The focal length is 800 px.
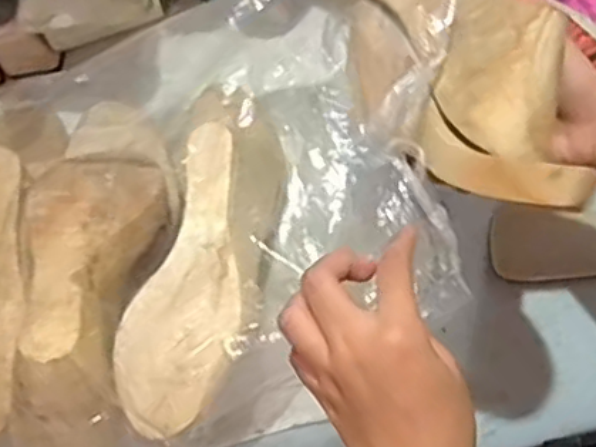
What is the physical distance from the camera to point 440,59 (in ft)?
1.46

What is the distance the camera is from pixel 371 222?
1.471 feet

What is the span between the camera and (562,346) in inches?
22.48

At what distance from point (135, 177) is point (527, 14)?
302 mm

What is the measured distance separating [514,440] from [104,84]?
1.351ft

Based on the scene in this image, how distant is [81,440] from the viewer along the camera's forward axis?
0.50 meters

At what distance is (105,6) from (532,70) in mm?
378

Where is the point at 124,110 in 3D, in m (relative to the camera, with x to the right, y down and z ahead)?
(-0.123, -0.086, 0.668)

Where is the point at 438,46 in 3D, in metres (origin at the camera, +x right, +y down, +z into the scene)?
(0.082, -0.099, 0.445)

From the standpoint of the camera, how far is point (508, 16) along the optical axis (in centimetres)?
43.0

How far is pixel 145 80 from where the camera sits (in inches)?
26.37

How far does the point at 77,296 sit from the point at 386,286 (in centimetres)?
20.8

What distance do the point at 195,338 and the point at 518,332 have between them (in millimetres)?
233

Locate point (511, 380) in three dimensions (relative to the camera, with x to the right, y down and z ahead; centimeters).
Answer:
(16.1, 11.7, 57.3)

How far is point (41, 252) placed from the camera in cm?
53.7

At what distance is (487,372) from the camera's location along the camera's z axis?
0.58 m

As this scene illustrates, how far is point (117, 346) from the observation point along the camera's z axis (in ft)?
1.71
